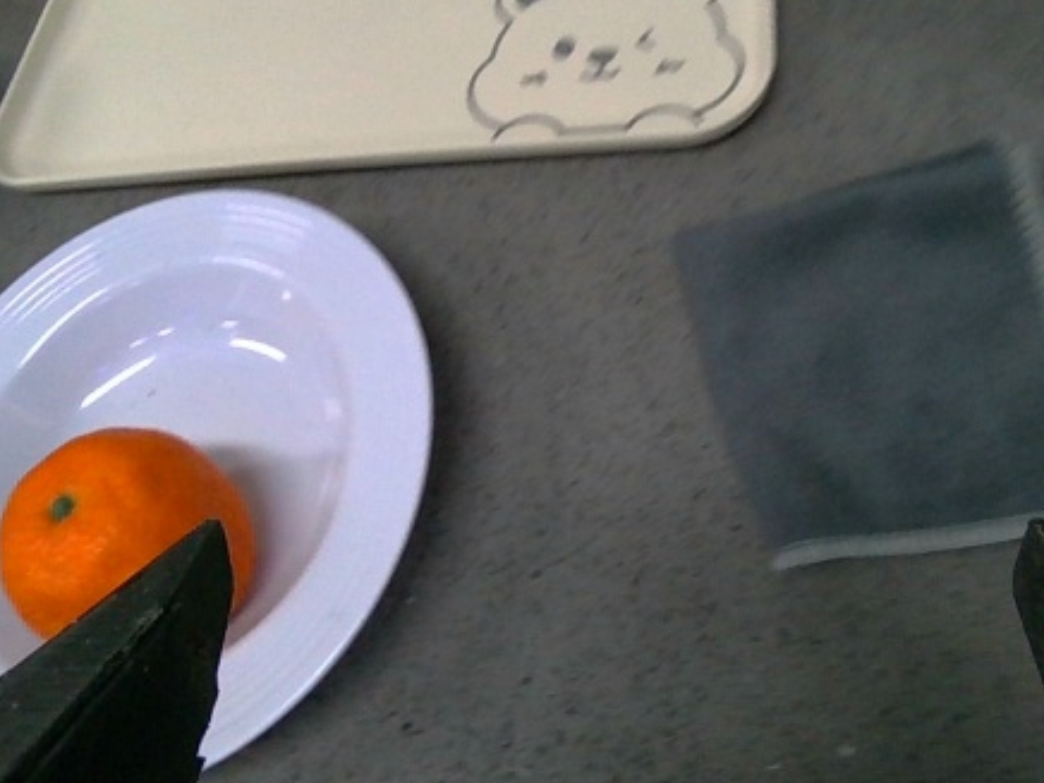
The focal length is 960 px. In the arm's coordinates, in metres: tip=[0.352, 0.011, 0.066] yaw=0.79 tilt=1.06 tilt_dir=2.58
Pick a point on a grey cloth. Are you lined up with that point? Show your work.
Grey cloth: at (925, 379)
Spot straight below the gripper: (807, 736)
Gap right in the image ≈ 0.049 m
Gap up in the image ≈ 0.102 m
Image right, in the arm's axes = (cos(yaw), sin(yaw)) = (cos(0.79), sin(0.79)) = (0.704, 0.710)
Image up, in the arm's axes = (-sin(yaw), cos(yaw)) = (-0.710, 0.704)
Move = gap right × image right + gap up × image up = 0.049 × (0.704, 0.710) + 0.102 × (-0.710, 0.704) = (-0.038, 0.107) m
New position = tip + move = (0.352, 0.011) + (-0.038, 0.107) = (0.314, 0.118) m
Length of the move = √((-0.038)² + 0.107²) = 0.114 m
Lined up (within 0.02 m)? 0.114 ≥ 0.02, so no
